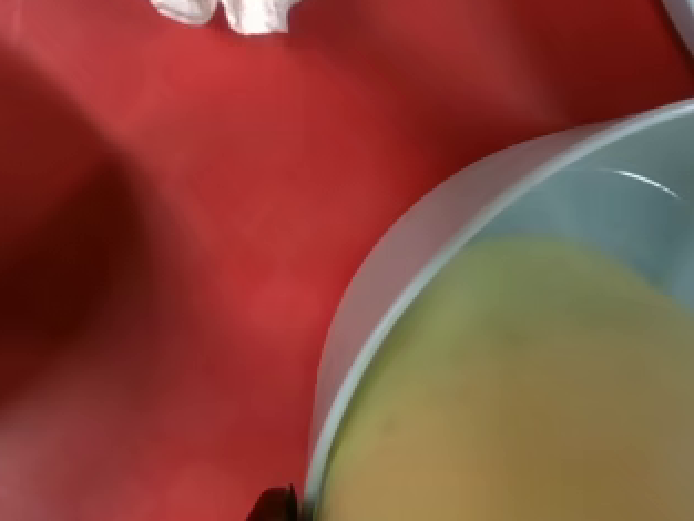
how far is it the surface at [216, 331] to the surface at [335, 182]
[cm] 3.5 cm
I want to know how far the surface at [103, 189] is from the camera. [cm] 11.9 cm
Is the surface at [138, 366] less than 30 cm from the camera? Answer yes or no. Yes
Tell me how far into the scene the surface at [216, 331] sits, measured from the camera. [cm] 13.1 cm
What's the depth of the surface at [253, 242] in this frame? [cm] 12.8 cm
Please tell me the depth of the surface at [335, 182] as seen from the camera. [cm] 12.8 cm
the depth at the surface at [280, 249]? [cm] 12.9 cm
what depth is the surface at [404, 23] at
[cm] 12.3 cm
